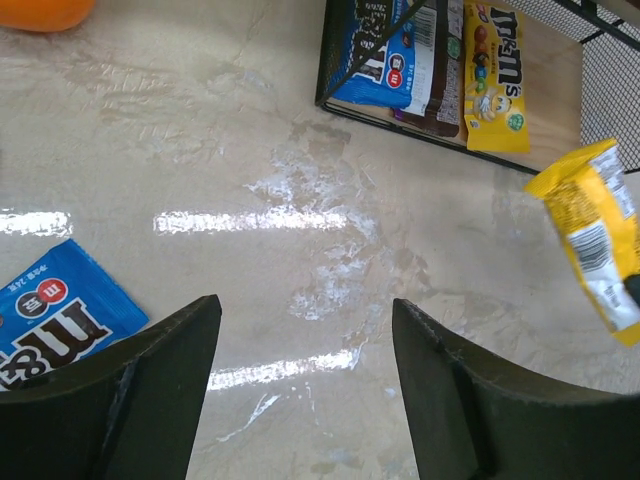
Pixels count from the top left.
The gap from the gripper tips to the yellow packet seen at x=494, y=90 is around 284 mm.
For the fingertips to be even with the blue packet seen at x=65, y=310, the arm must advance 32 mm.
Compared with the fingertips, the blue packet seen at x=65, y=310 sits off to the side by 132 mm to the left.
